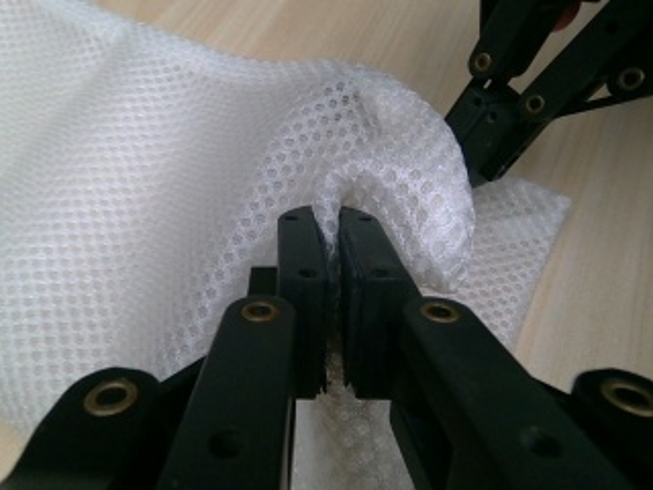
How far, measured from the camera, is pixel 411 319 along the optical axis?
0.239 feet

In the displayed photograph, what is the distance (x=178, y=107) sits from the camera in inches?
6.89

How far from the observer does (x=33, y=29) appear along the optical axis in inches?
7.03

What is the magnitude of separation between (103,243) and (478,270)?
133mm

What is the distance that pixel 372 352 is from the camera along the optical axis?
82 mm

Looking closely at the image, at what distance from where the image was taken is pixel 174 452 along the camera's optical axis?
0.047 metres

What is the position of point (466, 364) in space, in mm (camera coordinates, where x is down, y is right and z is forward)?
(17, 19, 63)

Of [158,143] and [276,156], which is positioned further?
[158,143]

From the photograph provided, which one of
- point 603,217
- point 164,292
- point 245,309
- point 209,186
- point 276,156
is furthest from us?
point 603,217

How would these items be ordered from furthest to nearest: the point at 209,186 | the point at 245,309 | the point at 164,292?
the point at 209,186 > the point at 164,292 > the point at 245,309

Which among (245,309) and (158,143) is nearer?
(245,309)

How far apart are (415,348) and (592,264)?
13.1cm

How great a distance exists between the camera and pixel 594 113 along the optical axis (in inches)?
7.72

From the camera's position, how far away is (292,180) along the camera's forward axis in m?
0.111

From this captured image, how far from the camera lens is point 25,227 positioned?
0.483ft

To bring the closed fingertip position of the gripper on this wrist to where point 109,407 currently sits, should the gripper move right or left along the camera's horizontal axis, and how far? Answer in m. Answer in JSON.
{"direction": "left", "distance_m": 0.030}

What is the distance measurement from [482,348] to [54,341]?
0.121 metres

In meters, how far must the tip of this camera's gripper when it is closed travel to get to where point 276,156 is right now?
0.028

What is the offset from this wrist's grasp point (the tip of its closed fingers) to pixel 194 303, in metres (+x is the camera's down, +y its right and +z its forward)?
(0.014, -0.037, 0.005)

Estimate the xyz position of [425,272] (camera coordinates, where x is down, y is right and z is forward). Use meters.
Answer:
(0.007, 0.024, 0.112)

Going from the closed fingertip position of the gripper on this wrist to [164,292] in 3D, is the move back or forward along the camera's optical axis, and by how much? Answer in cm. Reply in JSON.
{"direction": "forward", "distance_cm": 2.1}

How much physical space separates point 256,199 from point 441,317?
56 mm

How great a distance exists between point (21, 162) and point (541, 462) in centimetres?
18.8

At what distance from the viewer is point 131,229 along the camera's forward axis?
15.6cm

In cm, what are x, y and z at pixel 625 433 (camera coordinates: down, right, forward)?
(2.3, 3.6, 5.6)

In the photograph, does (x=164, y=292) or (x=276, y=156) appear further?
(x=164, y=292)

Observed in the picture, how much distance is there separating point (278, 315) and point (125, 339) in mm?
79
